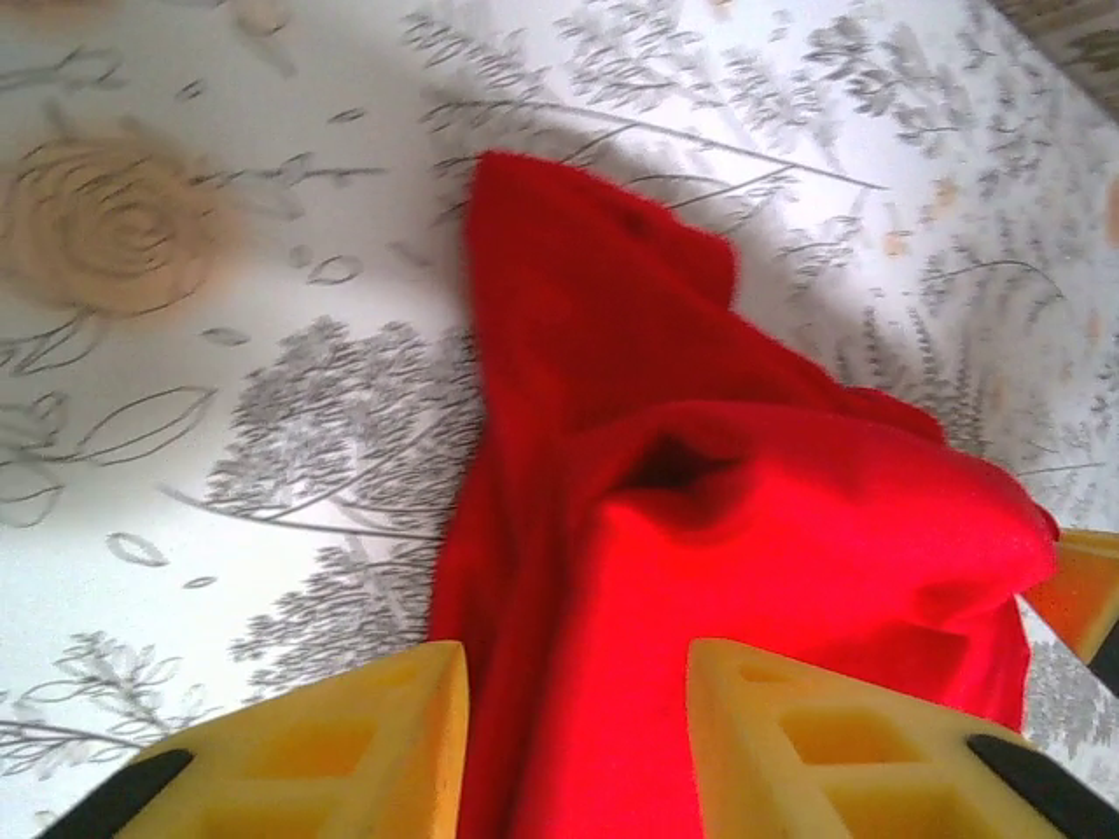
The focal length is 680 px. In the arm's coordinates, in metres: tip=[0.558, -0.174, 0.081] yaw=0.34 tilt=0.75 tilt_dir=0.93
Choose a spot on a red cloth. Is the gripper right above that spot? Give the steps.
Red cloth: at (667, 418)
Where the gripper would land: (409, 579)
Error right in the image ~ 0.034 m
Error up in the image ~ 0.033 m
Image right, in the arm's axes = (cos(yaw), sin(yaw)) = (cos(0.34), sin(0.34)) = (0.943, 0.333)
Image up, in the arm's axes = (-sin(yaw), cos(yaw)) = (-0.333, 0.943)
Move = error right * image right + error up * image up = 0.034 * (0.943, 0.333) + 0.033 * (-0.333, 0.943) = (0.021, 0.042) m
Target = tip + move = (0.558, -0.174) + (0.021, 0.042) = (0.579, -0.132) m
Distance to move = sqrt(0.021**2 + 0.042**2) = 0.047 m
Lined up (within 0.02 m)? 0.047 >= 0.02, so no
